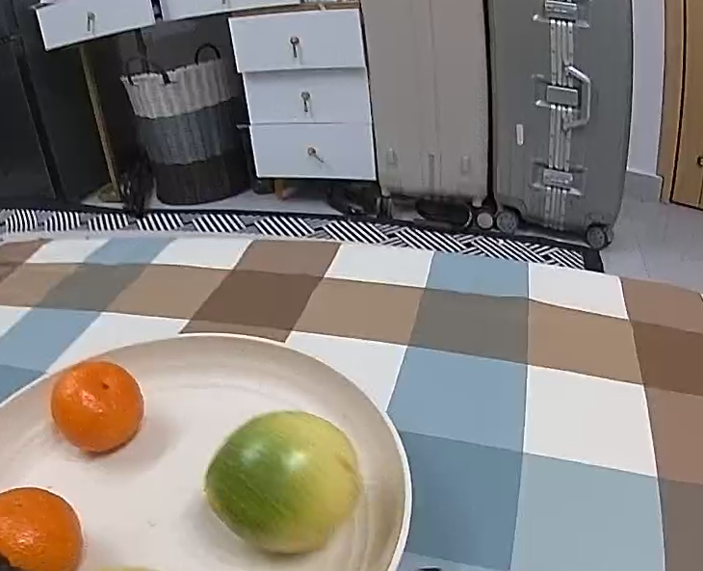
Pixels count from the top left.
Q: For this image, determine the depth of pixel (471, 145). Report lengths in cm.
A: 169.1 cm
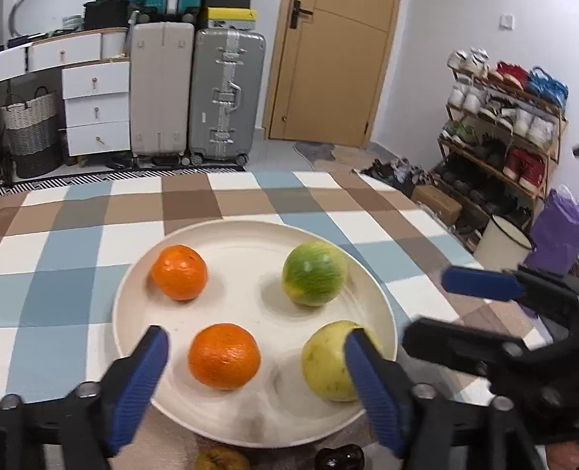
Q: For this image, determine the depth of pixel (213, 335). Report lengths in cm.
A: 17.7 cm
